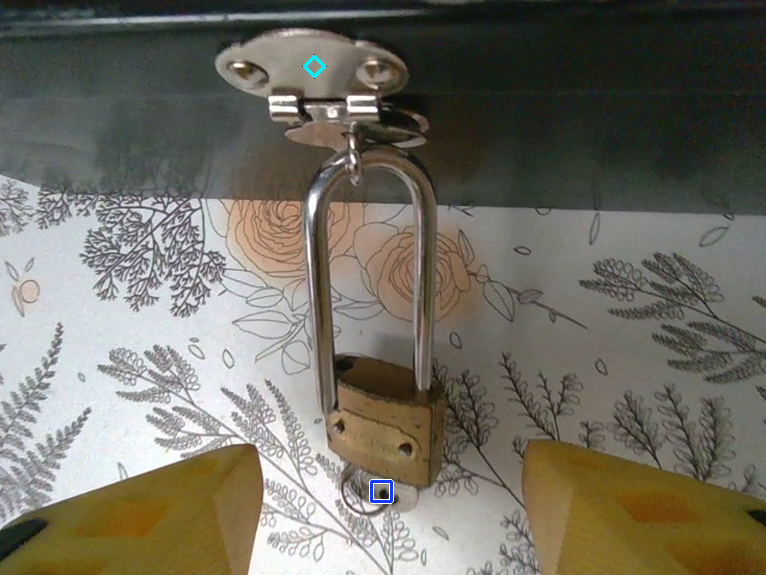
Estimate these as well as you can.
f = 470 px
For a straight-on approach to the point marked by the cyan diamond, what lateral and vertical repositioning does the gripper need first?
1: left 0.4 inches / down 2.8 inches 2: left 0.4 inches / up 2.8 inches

2

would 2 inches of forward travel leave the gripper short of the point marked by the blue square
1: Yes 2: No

2

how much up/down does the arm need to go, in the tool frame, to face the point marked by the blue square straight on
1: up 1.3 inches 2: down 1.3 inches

2

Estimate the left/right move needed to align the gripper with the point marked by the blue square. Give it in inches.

Left 0.1 inches.

